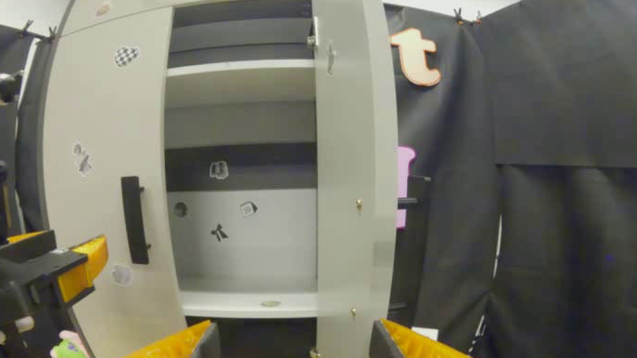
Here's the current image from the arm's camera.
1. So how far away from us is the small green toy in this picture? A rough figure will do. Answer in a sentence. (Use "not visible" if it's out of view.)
The small green toy has a depth from the camera of 45 centimeters.
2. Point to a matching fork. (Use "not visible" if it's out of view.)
not visible
